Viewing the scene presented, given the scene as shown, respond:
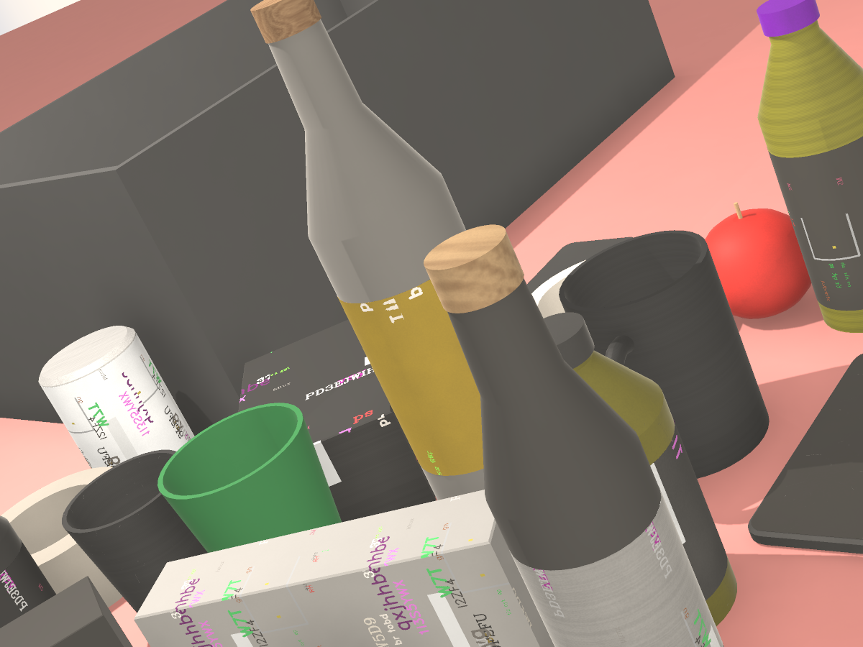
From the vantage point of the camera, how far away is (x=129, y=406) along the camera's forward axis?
909 millimetres

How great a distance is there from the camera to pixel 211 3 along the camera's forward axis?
11.042 feet

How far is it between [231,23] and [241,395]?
662 mm

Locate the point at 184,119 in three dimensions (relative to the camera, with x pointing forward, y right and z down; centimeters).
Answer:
(136.4, -25.4, -20.9)

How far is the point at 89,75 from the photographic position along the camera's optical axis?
310.9 centimetres

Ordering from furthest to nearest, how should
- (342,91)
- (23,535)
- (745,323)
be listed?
(23,535)
(745,323)
(342,91)

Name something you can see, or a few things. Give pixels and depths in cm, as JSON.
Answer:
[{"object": "mug", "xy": [674, 338], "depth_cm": 65.8}]

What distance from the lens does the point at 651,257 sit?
28.32 inches

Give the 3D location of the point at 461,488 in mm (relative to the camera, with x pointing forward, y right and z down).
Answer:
(715, 16, 89)

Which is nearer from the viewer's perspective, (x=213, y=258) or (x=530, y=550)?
(x=530, y=550)

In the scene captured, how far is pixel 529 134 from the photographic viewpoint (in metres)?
1.146

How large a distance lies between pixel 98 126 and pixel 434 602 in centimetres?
86.1

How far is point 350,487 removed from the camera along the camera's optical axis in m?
0.767

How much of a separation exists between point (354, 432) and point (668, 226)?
34.9 centimetres

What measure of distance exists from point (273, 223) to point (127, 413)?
0.168m

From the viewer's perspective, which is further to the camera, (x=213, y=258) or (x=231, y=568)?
(x=213, y=258)

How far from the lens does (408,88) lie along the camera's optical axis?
3.424ft

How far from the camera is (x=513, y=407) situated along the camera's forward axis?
45.6 centimetres
